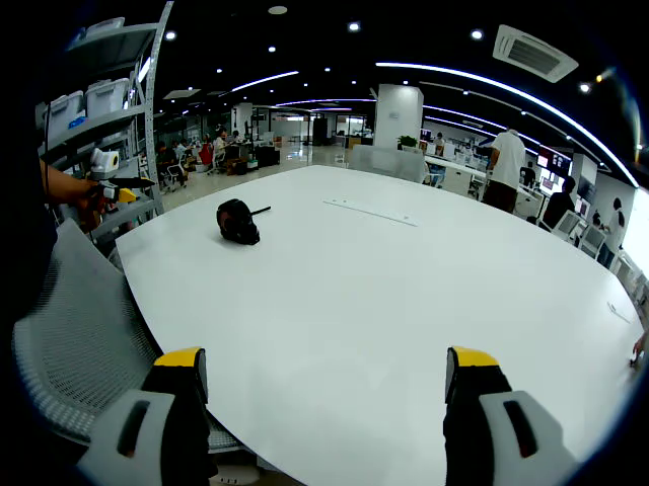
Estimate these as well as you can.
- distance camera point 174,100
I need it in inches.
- ~148.6 inches.
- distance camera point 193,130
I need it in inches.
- ~193.6 inches.
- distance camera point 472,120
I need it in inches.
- ~176.6 inches.
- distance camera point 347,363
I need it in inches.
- ~8.7 inches.
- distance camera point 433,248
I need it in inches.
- ~17.8 inches.
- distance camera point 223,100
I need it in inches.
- ~193.0 inches.
